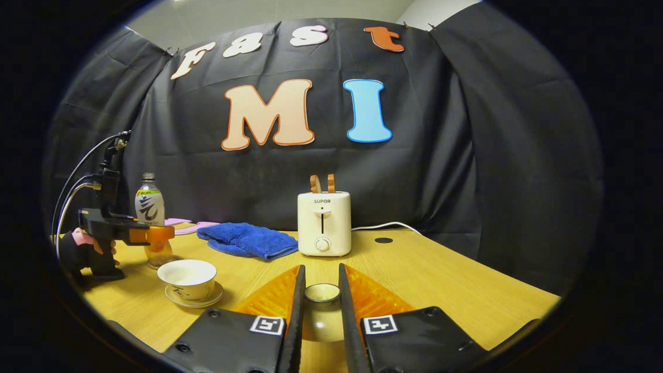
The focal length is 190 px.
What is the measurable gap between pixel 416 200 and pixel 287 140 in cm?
55.5

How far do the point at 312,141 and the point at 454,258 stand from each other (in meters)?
0.63

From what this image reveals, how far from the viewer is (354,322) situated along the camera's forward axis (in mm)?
68

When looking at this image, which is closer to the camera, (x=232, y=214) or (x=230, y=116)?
(x=230, y=116)

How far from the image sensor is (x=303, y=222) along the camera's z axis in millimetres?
443

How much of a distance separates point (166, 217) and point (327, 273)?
3.172ft

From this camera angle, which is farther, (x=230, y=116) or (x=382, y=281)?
(x=230, y=116)

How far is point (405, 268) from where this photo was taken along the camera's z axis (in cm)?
34.1

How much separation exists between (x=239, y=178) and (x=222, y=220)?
0.24 meters

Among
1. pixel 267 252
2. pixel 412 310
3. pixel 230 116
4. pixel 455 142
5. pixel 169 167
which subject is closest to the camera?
pixel 412 310

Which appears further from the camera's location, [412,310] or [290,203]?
[290,203]

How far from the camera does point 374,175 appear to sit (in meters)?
0.67

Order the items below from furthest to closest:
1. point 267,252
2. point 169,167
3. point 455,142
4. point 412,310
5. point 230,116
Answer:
point 169,167 → point 230,116 → point 455,142 → point 267,252 → point 412,310

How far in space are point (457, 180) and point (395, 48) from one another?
2.470ft

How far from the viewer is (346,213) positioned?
43.4 cm

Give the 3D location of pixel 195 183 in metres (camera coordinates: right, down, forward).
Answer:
(-0.636, -0.013, 0.722)

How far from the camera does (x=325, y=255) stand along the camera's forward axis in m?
0.43

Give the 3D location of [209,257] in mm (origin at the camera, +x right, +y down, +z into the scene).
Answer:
(-306, 206, 372)

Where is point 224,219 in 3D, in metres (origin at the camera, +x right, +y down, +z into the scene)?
(-0.481, 0.169, 0.743)

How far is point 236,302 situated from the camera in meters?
0.21

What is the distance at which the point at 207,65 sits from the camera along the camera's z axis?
673mm

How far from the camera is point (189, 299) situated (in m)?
0.15

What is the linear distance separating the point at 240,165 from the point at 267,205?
0.717 feet
